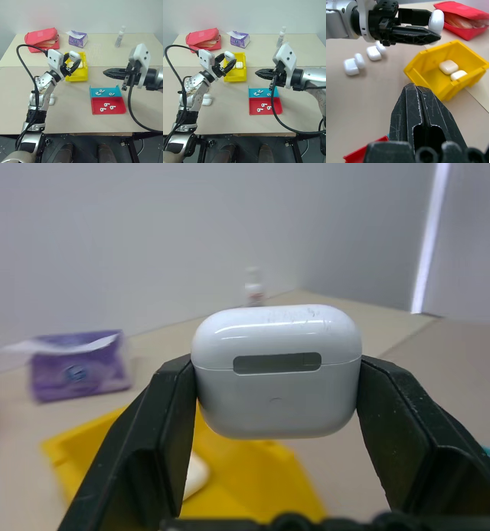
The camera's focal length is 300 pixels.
### What's the depth to the white case at x=276, y=339?
From where the picture was taken, the white case at x=276, y=339 is about 0.082m away.

### So which is further, the spot at pixel x=257, y=422 or the spot at pixel x=406, y=509?
Of the spot at pixel x=257, y=422 and the spot at pixel x=406, y=509, the camera is farther from the spot at pixel x=257, y=422.

### Looking at this photo, would you say the spot at pixel x=319, y=404 is nearer to the camera than the spot at pixel x=71, y=482? Yes or no?
yes

### depth of the spot at pixel x=365, y=407
In this image, the depth of the spot at pixel x=365, y=407 is roughly 0.088m.

### the depth at the spot at pixel x=226, y=384?
The camera depth at the spot at pixel x=226, y=384 is 0.086m.

